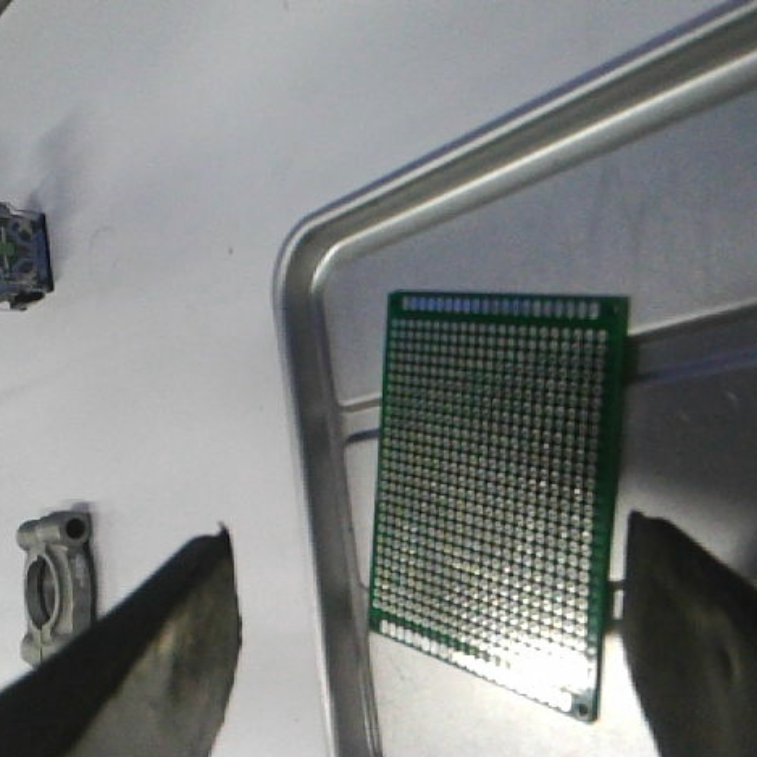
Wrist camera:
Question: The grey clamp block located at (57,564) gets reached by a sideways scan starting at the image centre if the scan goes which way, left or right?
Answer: Left.

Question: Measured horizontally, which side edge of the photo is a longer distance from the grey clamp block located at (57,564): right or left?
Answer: Right.

